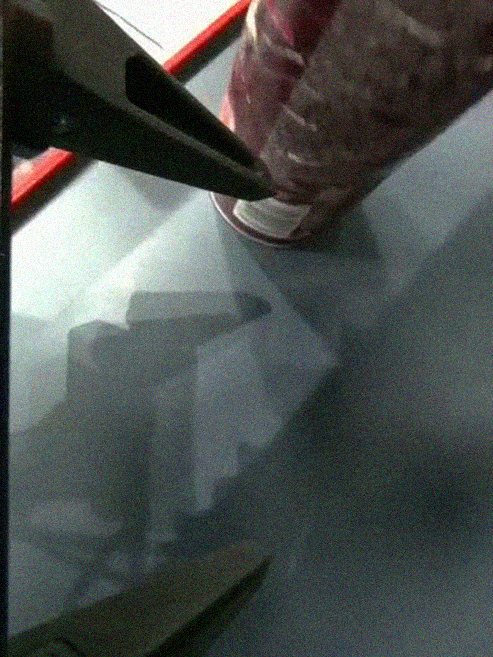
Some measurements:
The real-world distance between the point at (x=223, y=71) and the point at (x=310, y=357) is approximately 144 millimeters.
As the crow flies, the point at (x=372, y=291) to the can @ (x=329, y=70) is 134 millimeters.
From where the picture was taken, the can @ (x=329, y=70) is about 106 millimeters away.
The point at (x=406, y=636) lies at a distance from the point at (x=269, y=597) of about 75 millimeters.
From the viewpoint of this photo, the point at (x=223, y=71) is 218 millimeters away.
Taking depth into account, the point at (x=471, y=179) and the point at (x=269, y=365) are 151 millimeters apart.
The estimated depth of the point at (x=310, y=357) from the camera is 215 millimeters.
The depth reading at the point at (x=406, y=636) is 213 millimeters.
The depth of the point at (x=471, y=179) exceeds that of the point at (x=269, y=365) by 32 millimeters.
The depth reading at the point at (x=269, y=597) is 201 millimeters.
